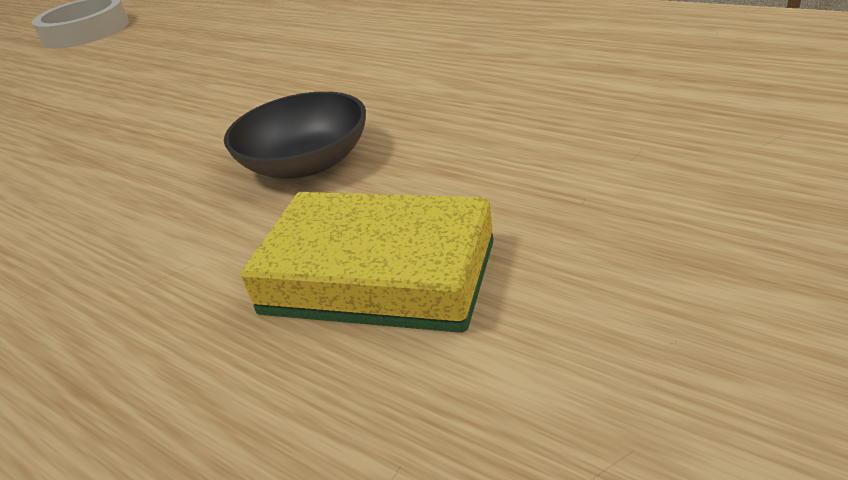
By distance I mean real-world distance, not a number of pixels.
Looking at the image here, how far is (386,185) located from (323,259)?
106mm

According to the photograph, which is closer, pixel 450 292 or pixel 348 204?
pixel 450 292

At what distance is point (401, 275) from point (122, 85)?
43.2 centimetres

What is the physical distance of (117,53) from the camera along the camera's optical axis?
66.9 centimetres

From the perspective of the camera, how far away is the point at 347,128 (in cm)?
44.1

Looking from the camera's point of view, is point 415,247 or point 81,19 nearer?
point 415,247

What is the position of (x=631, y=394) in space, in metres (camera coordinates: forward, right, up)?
(0.252, 0.078, -0.058)

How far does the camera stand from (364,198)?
33.8 cm

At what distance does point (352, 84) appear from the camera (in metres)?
0.52

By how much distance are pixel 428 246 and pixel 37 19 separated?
2.126ft

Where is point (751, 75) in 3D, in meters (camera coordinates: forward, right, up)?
(0.441, 0.216, 0.109)

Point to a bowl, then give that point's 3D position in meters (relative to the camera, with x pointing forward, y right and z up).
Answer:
[297,134], at (0.454, -0.086, 0.072)

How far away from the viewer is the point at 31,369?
312mm

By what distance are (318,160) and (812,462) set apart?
0.925ft

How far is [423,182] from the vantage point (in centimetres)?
39.3

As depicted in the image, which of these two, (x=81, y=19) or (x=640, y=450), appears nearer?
(x=640, y=450)

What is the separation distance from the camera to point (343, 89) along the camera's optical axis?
20.40 inches

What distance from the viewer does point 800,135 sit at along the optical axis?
0.38m
